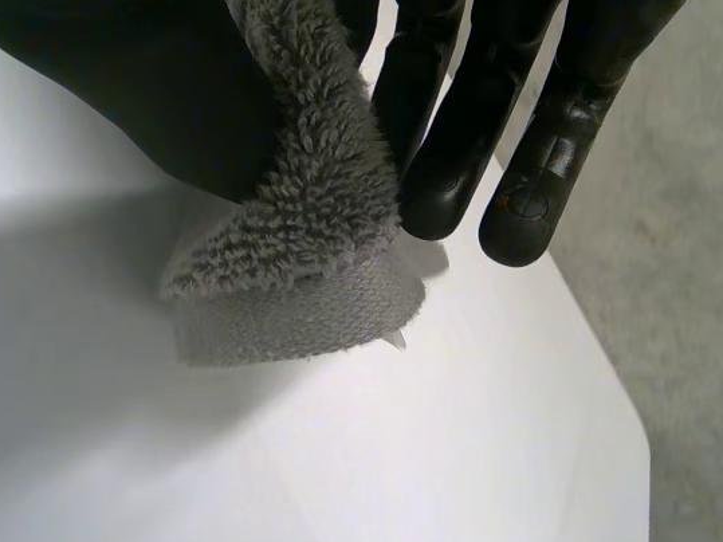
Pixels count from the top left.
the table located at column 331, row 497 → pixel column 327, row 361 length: 61 millimeters.
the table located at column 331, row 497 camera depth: 218 millimeters.
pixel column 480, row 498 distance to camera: 302 millimeters.
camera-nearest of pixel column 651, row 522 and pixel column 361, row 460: Pixel column 361, row 460.
